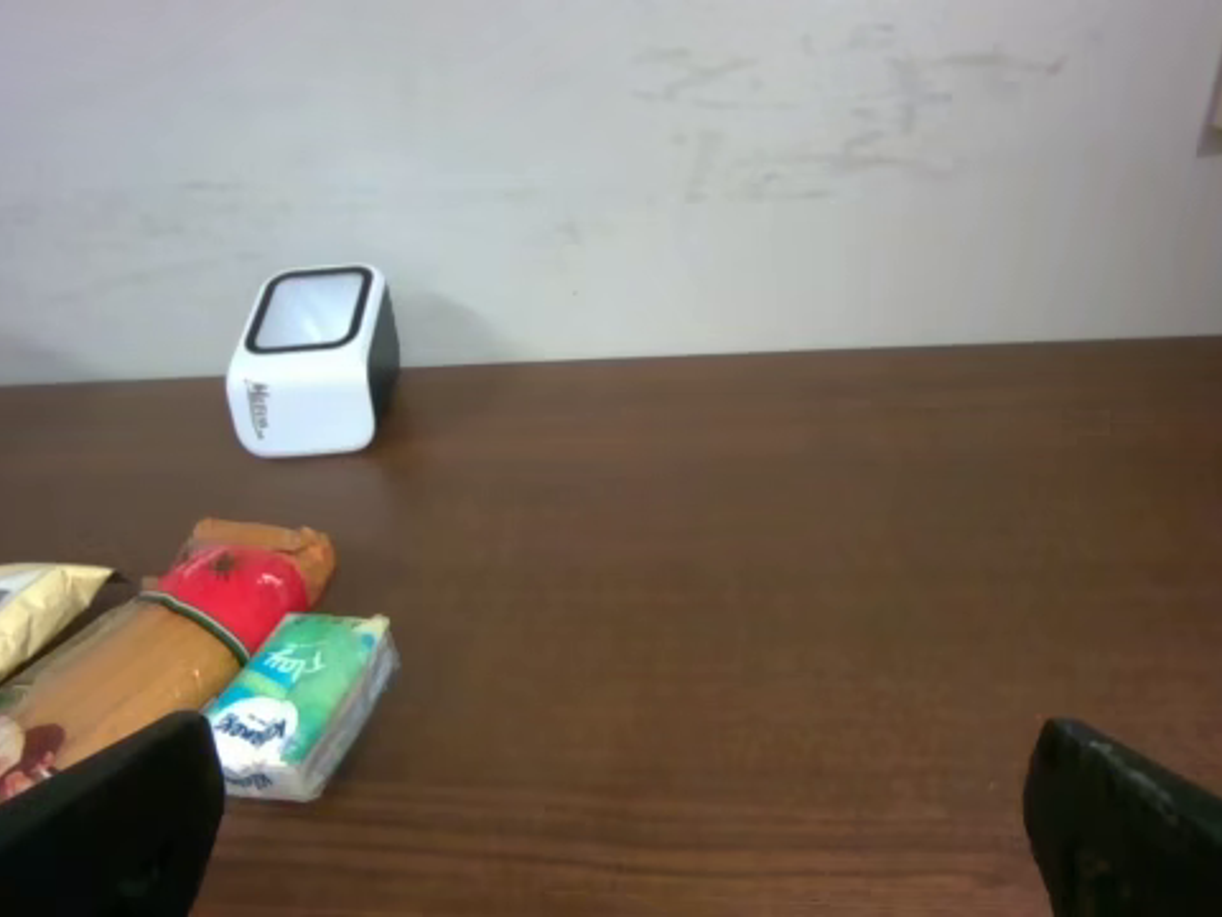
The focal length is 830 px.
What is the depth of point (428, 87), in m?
0.550
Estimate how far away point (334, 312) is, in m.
0.547
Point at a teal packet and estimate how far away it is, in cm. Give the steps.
Position in the image: (288, 714)
Edges: (236, 794), (347, 620)
Size in the image = √((347 - 236)² + (794 - 620)²) = 206 px
True size ≈ 7.4 cm
Depth = focal length · true size / size in the image = 830 · 7.4 / 206 = 29.8 cm
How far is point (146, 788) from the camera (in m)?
0.081
